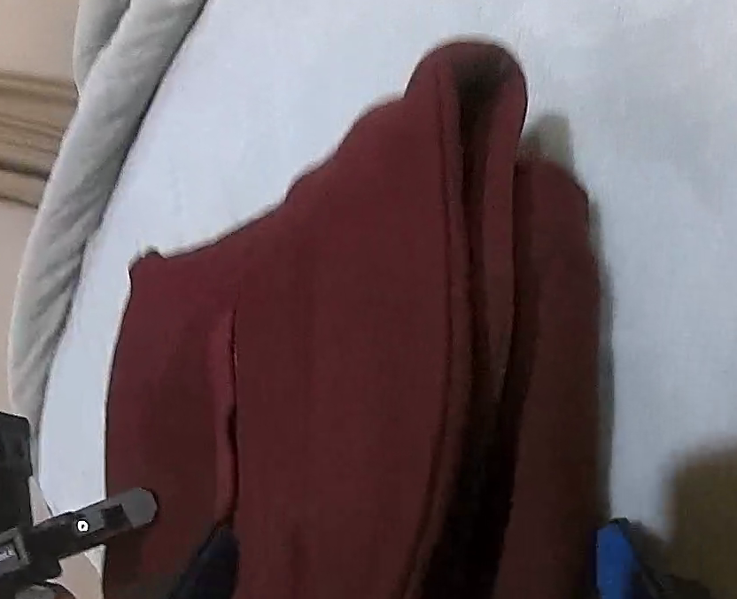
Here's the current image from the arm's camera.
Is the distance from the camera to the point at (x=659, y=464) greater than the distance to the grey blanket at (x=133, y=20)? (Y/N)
N.
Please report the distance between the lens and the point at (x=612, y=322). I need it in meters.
0.151 meters.
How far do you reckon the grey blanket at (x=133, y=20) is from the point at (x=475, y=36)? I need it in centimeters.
71.2 centimeters.
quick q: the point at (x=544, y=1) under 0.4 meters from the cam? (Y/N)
Y.
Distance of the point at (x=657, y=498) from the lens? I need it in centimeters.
12.6 centimeters.
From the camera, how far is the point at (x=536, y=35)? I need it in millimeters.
200 millimeters.
